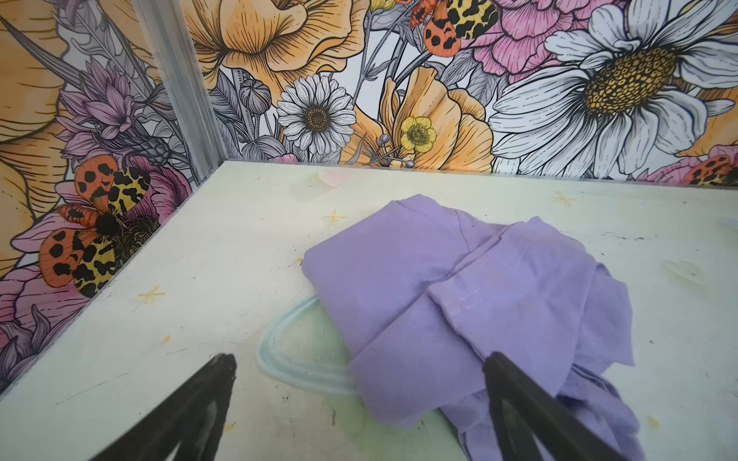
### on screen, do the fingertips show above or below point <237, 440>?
In the camera image, the fingertips are above point <237, 440>.

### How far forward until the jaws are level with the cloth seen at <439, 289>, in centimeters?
Around 7.0 cm to go.

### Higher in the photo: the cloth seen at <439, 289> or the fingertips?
In the photo, the cloth seen at <439, 289> appears higher than the fingertips.

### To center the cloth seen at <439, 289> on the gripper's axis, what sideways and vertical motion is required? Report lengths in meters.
Shift 0.053 m right and 0.024 m down.

